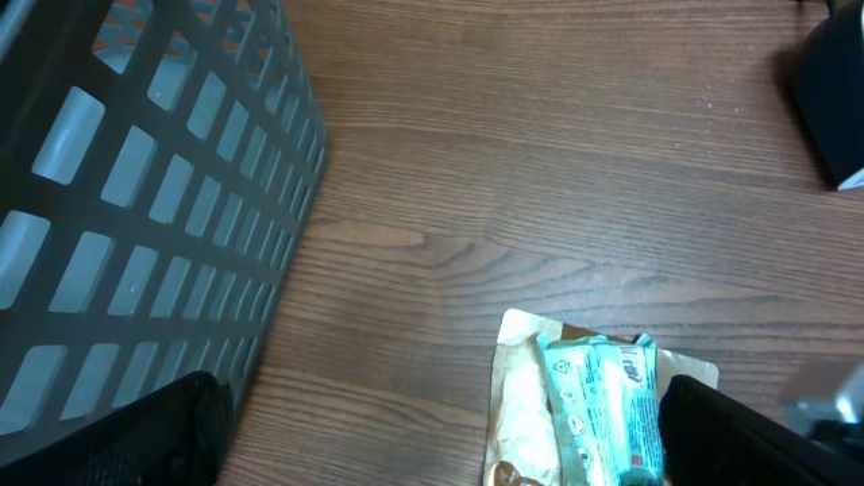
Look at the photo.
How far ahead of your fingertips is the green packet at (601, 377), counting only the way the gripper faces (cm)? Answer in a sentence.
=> Counting only the direction the gripper points, the green packet at (601, 377) is ahead of the jaw tips by 14.6 centimeters.
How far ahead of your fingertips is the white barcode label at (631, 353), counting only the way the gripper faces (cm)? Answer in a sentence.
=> Counting only the direction the gripper points, the white barcode label at (631, 353) is ahead of the jaw tips by 16.1 centimeters.
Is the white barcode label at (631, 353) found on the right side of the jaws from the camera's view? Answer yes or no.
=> Yes
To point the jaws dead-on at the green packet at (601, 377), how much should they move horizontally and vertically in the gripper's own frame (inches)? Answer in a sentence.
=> In the gripper's own frame, pointing the fingers straight at the green packet at (601, 377) calls for a shift of 4.3 inches right and 5.1 inches down.
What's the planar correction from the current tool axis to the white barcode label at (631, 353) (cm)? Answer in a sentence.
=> To center the white barcode label at (631, 353) on the tool axis, the gripper moves 13.2 centimeters right and 12.2 centimeters down.
